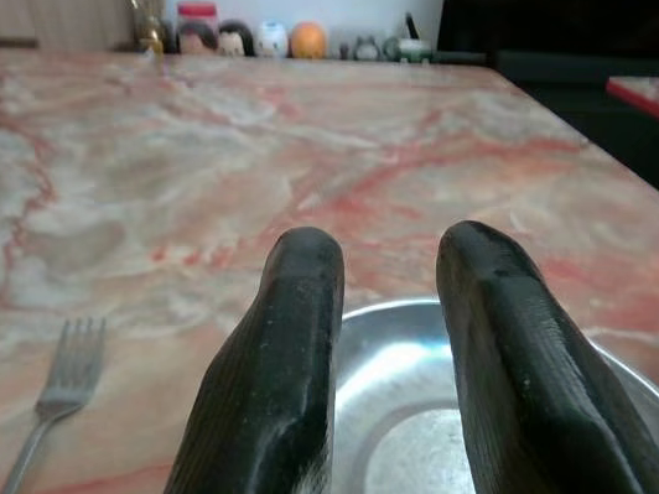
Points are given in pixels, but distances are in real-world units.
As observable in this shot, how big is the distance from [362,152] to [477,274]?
1.463ft

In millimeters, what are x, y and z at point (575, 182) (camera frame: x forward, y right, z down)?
(479, 245, -64)

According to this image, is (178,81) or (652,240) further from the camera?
(178,81)

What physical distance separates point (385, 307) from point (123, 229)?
0.724 feet

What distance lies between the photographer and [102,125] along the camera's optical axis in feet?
1.81

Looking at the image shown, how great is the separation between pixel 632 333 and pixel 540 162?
10.43 inches

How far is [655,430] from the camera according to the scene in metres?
0.22

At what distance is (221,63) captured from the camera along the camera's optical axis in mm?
797

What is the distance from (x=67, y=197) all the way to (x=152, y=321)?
0.18 metres

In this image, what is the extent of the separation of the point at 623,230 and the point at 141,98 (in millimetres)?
567

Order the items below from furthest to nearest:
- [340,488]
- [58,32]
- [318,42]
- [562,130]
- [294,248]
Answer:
[318,42], [58,32], [562,130], [340,488], [294,248]

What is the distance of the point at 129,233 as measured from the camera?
14.74 inches

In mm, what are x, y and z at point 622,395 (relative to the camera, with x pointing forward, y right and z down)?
(61, 37, 19)

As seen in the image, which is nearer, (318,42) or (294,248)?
(294,248)

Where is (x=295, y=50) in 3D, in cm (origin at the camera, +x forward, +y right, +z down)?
(139.1, -9.7, -55.9)

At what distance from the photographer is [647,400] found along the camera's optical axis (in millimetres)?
224

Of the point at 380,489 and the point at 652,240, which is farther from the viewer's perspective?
the point at 652,240

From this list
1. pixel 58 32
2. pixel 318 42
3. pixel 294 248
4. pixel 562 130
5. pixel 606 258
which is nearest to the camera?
pixel 294 248

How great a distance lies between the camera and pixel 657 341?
0.29 metres

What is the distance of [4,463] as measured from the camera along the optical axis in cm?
22.2

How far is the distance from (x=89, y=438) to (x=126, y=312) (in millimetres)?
86

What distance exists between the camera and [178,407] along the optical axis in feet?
0.81

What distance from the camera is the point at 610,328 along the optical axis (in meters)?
0.30
